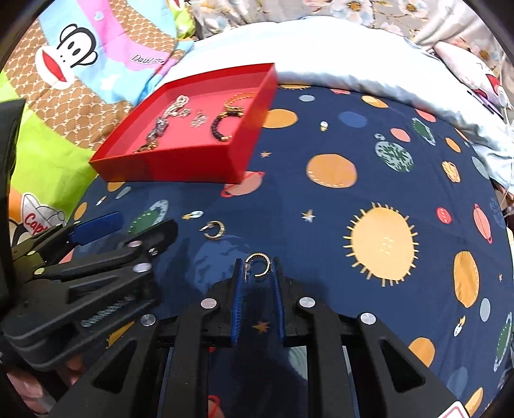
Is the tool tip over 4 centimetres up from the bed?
nope
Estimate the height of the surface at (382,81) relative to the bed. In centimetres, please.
roughly 3.1 centimetres
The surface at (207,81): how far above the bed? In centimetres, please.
roughly 2.8 centimetres
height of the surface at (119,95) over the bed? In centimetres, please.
roughly 7.3 centimetres
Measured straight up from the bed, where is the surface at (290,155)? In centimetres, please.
roughly 0.0 centimetres
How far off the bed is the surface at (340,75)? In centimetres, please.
roughly 2.8 centimetres
